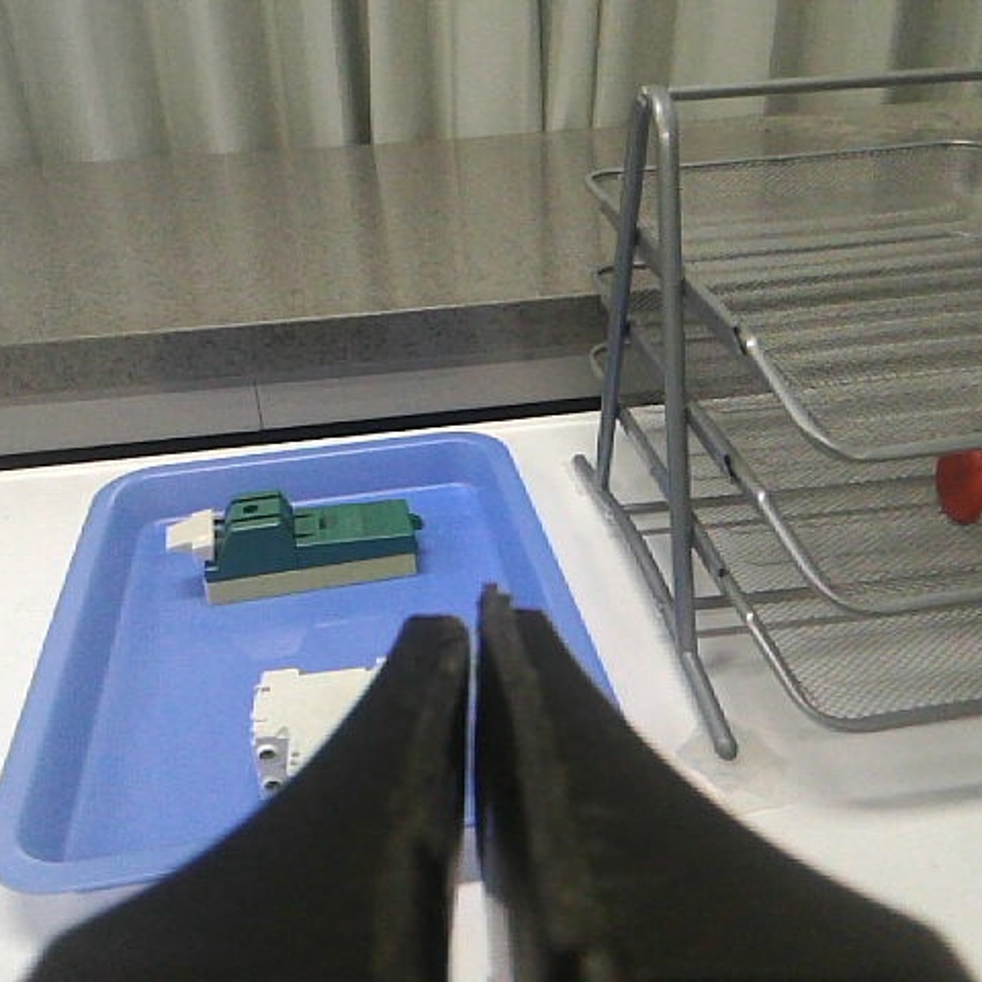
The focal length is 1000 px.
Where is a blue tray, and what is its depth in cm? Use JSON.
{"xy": [127, 776], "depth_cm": 45.5}
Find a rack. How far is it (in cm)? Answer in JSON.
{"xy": [913, 301], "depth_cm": 51.7}
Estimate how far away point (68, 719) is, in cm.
46.6
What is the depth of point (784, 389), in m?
0.371
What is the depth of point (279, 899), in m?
0.064
